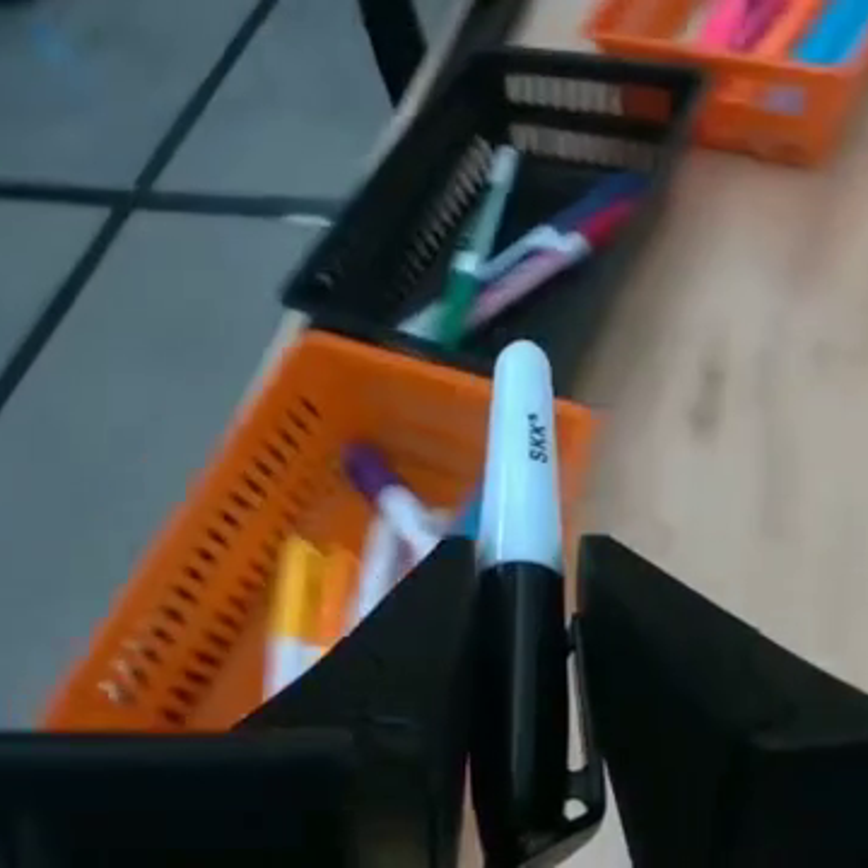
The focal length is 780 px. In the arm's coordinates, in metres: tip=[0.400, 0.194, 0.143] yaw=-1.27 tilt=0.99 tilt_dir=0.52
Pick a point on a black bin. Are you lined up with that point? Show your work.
Black bin: pixel (493, 196)
Going straight down, the gripper lands at: (533, 577)
Error right in the picture ≈ -0.035 m
Error up in the picture ≈ 0.239 m
Picture right, in the arm's axes = (cos(yaw), sin(yaw)) = (cos(-1.27), sin(-1.27)) = (0.296, -0.955)
Picture up, in the arm's axes = (-sin(yaw), cos(yaw)) = (0.955, 0.296)
Move = error right · picture right + error up · picture up = -0.035 · (0.296, -0.955) + 0.239 · (0.955, 0.296) = (0.218, 0.104) m
Target = tip + move = (0.400, 0.194) + (0.218, 0.104) = (0.618, 0.298) m
Length of the move = √(0.218² + 0.104²) = 0.242 m
Lined up (within 0.02 m)? 0.242 ≥ 0.02, so no
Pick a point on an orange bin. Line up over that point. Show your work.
Orange bin: pixel (230, 536)
Going straight down, the gripper lands at: (533, 577)
Error right in the picture ≈ -0.126 m
Error up in the picture ≈ 0.077 m
Picture right, in the arm's axes = (cos(yaw), sin(yaw)) = (cos(-1.27), sin(-1.27)) = (0.296, -0.955)
Picture up, in the arm's axes = (-sin(yaw), cos(yaw)) = (0.955, 0.296)
Move = error right · picture right + error up · picture up = -0.126 · (0.296, -0.955) + 0.077 · (0.955, 0.296) = (0.036, 0.143) m
Target = tip + move = (0.400, 0.194) + (0.036, 0.143) = (0.436, 0.337) m
Length of the move = √(0.036² + 0.143²) = 0.147 m
Lined up before moving (within 0.02 m)? 0.147 ≥ 0.02, so no
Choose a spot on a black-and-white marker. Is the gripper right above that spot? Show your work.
Black-and-white marker: pixel (519, 471)
Going straight down, the gripper lands at: (533, 577)
Error right in the picture ≈ 0.002 m
Error up in the picture ≈ 0.011 m
Picture right, in the arm's axes = (cos(yaw), sin(yaw)) = (cos(-1.27), sin(-1.27)) = (0.296, -0.955)
Picture up, in the arm's axes = (-sin(yaw), cos(yaw)) = (0.955, 0.296)
Move = error right · picture right + error up · picture up = 0.002 · (0.296, -0.955) + 0.011 · (0.955, 0.296) = (0.011, 0.001) m
Target = tip + move = (0.400, 0.194) + (0.011, 0.001) = (0.411, 0.195) m
Length of the move = √(0.011² + 0.001²) = 0.011 m
Lined up (within 0.02 m)? 0.011 < 0.02, so yes
